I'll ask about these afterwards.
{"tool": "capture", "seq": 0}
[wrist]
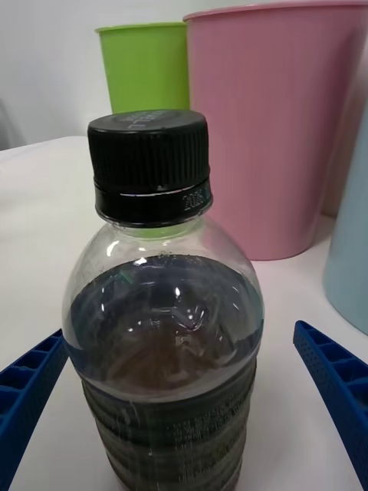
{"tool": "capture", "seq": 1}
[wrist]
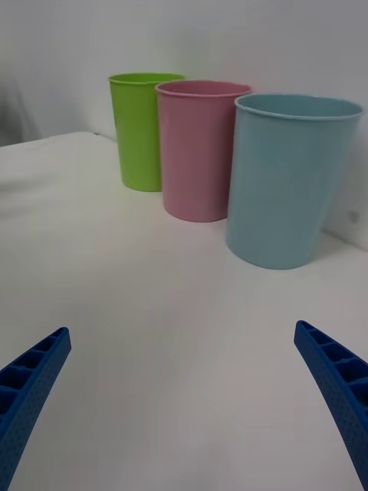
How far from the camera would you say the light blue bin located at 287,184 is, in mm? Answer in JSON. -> {"result_mm": 380}
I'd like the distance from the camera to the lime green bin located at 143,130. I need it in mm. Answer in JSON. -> {"result_mm": 589}
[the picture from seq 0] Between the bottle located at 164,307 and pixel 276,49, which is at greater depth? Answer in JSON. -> {"result": "pixel 276,49"}
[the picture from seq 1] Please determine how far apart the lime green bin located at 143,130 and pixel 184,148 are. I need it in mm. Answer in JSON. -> {"result_mm": 141}
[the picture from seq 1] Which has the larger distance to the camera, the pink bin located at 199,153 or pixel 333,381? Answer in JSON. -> {"result": "pink bin located at 199,153"}
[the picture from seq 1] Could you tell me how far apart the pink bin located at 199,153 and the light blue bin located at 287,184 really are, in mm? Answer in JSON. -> {"result_mm": 169}
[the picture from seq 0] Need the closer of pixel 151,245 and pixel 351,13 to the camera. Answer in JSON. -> {"result": "pixel 151,245"}
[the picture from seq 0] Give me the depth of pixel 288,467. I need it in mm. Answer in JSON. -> {"result_mm": 166}
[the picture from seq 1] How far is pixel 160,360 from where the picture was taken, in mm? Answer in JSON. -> {"result_mm": 332}
